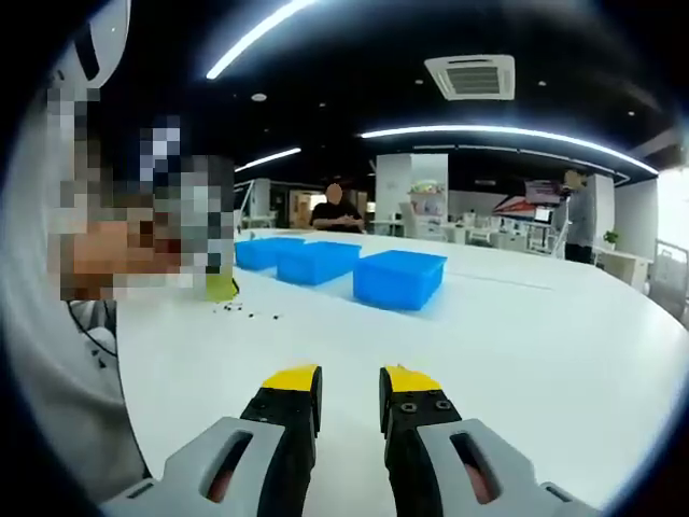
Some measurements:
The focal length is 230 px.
What is the true 3D distance from point (393,433) to point (399,376)?

The distance is about 0.036 m.

Please determine whether point (219,311) is closer to the camera than point (501,172). Reply YES or NO.

YES

Point (256,312) is how far from the camera?

Roughly 0.278 m from the viewpoint.

Is point (363,120) at less than 2 m from the camera? Reply YES or NO.

NO

Distance of point (399,376) from the lens?

The camera is 0.095 m from point (399,376).

Let me know how far beyond point (393,433) point (450,147) sits along the viewing direction.

Just about 4.271 m.

how far point (256,312) from point (501,172)

They're about 5.549 m apart.

